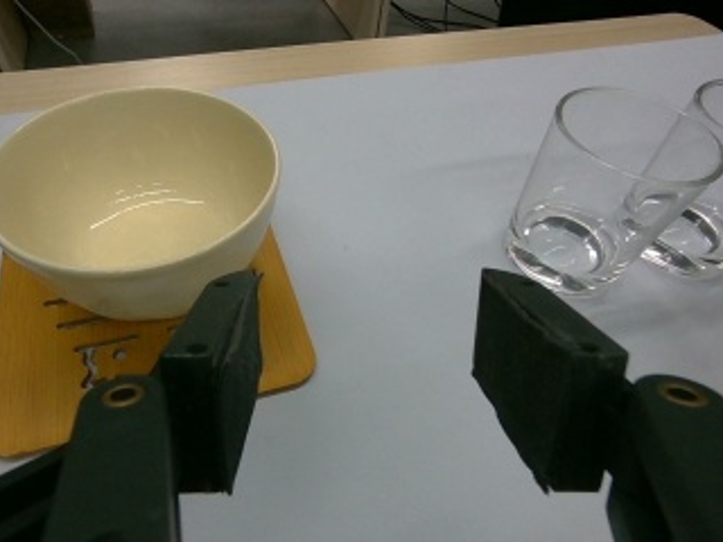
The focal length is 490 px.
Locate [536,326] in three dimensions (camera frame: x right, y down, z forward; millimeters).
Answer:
(28, 9, 81)

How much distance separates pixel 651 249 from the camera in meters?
0.292

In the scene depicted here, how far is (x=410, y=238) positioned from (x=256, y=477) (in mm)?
156

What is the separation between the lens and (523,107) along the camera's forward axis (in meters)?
0.396

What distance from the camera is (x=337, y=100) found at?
374 mm

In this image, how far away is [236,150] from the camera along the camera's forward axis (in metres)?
0.241

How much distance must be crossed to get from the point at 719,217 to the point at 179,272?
0.859 ft

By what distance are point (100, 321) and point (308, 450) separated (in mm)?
115

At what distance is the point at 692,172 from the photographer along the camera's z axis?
23.4 cm

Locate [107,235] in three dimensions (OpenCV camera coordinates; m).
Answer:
(-0.130, -0.018, 0.241)

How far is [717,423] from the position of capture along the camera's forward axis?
0.064 metres

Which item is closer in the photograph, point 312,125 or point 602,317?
point 602,317

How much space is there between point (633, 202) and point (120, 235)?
23.9 cm

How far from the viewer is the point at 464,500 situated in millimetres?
199

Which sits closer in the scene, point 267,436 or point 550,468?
point 550,468

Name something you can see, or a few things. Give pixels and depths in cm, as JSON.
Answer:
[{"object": "orange coaster", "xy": [41, 362], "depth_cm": 20.7}, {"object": "cream bowl", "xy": [127, 197], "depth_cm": 25.1}]

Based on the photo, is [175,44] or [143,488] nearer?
[143,488]

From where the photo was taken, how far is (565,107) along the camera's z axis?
241mm
